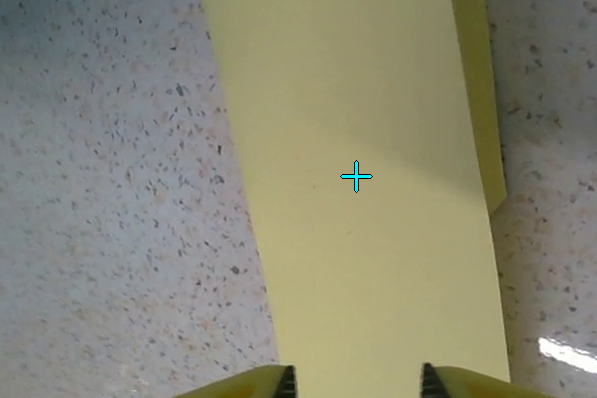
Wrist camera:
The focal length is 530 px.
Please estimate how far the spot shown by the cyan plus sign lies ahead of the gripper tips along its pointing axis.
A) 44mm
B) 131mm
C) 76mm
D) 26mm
C)
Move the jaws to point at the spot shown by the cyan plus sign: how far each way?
0mm left / 7mm up.
